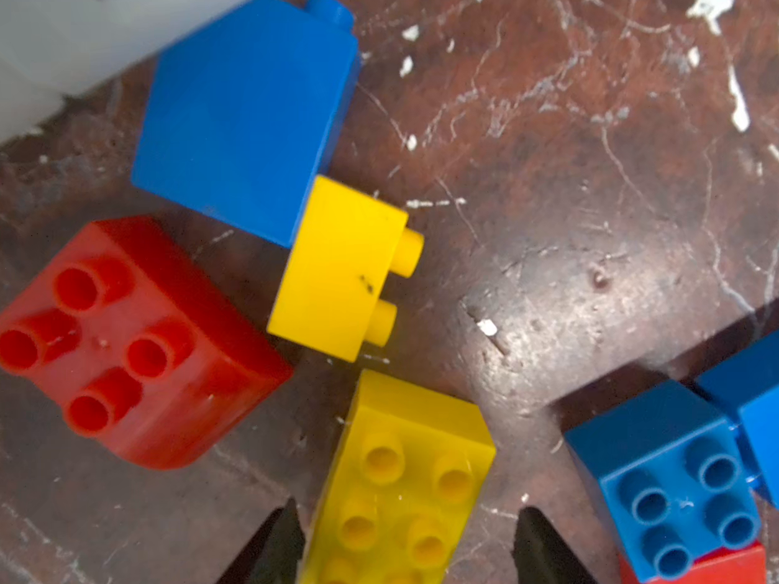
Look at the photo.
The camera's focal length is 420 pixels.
**Question:** Reading the objects left to right like words in a sentence, does the red lego at (125, 335) come after or before the small yellow brick at (415, 454)?
**Answer:** before

**Question:** Which horizontal direction in the camera image points from the red lego at (125, 335) toward the small yellow brick at (415, 454): right or left?
**Answer:** right

**Question:** In pixel coordinates with the origin at the top-left and y increasing downward, which has the smaller y value: the red lego at (125, 335) or the small yellow brick at (415, 454)?
**Answer:** the red lego

